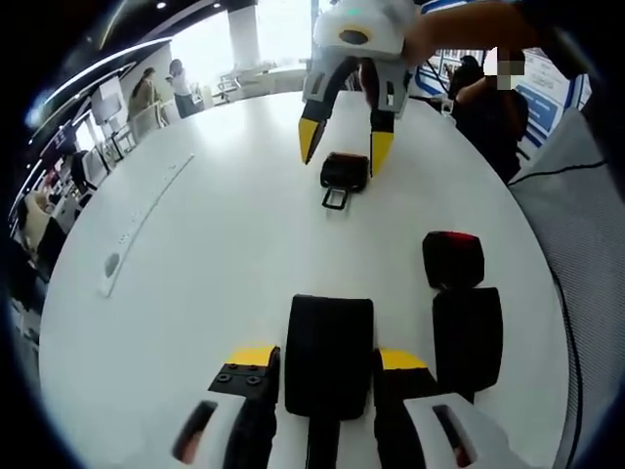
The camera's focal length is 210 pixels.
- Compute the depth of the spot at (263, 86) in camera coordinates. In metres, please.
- 2.631 m
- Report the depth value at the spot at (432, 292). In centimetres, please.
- 14.9 cm
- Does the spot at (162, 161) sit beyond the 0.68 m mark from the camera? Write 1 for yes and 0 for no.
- 0
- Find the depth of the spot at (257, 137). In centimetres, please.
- 32.2 cm
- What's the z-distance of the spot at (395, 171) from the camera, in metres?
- 0.243 m
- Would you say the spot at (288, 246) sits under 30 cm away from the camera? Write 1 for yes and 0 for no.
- 1
